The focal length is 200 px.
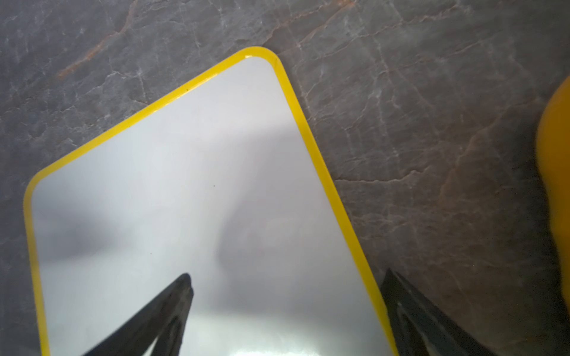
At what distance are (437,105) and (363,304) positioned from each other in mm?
99

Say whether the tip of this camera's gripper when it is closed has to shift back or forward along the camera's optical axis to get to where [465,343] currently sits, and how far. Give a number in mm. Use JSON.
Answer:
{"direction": "back", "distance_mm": 34}

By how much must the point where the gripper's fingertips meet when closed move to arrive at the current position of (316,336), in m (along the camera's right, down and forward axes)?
(0.015, 0.026, 0.006)

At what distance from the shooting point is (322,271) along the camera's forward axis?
104 millimetres

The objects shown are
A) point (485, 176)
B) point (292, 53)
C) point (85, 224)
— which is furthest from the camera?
point (85, 224)

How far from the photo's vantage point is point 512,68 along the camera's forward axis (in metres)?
0.095

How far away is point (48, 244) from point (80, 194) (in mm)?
42

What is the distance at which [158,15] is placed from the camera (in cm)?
15.1

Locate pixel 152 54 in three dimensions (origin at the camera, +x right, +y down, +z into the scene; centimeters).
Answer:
(-9.8, -8.2, 14.7)

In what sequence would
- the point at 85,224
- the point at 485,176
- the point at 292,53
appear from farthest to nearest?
1. the point at 85,224
2. the point at 292,53
3. the point at 485,176

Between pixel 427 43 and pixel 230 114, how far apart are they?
0.377 feet

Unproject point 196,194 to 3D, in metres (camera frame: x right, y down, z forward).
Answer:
(-0.056, 0.012, 0.125)

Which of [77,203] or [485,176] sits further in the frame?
[77,203]

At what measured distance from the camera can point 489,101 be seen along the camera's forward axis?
0.312 ft

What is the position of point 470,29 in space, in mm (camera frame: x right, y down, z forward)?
(93, -68, 101)

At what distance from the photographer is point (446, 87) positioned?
0.100m

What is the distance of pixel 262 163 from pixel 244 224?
0.115ft

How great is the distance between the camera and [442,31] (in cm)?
10.4

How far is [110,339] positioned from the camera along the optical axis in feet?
0.202

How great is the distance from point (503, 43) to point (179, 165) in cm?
18.6

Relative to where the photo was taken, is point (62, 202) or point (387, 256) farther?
point (62, 202)

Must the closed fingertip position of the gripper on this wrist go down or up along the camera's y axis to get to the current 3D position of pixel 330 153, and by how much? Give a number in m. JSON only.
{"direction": "up", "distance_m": 0.061}

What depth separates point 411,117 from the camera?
102 mm

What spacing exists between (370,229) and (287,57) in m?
0.104

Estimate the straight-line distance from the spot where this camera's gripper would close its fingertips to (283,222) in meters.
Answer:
0.030

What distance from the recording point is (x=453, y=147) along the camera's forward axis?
9.6cm

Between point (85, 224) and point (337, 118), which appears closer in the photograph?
point (337, 118)
